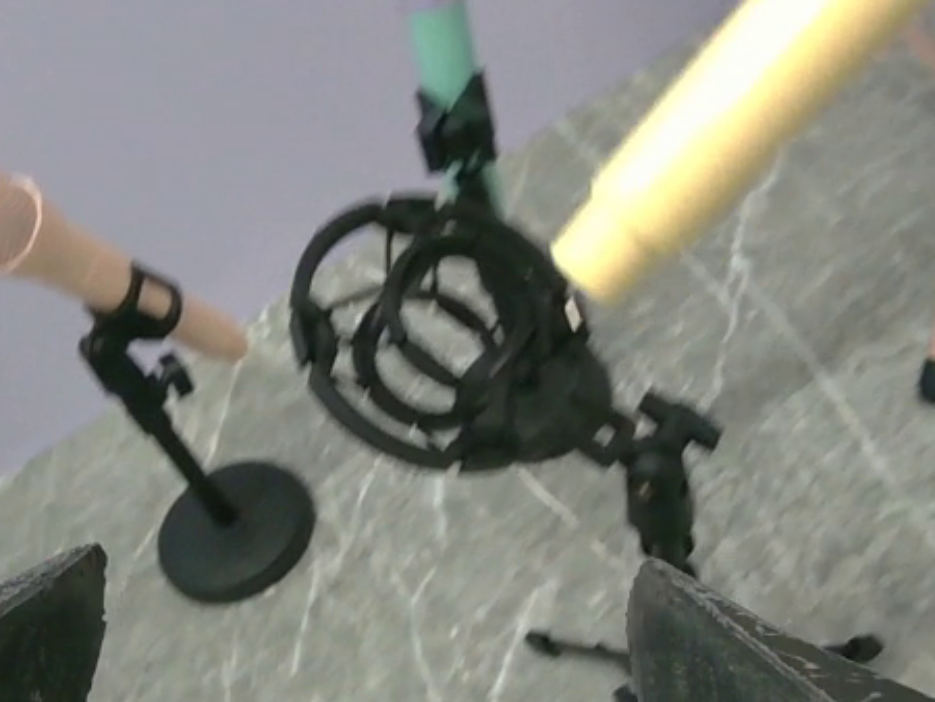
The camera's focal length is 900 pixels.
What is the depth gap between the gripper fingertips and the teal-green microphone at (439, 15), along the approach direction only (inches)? About 15.9 inches.
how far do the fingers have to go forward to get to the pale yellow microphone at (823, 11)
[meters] About 0.132 meters.
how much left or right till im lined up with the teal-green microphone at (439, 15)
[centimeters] 2.1 centimeters to the right.
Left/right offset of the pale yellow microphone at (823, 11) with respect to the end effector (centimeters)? 10.2 centimeters to the right.
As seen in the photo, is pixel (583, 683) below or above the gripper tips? Below.
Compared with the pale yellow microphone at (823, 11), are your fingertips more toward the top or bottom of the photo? Bottom.
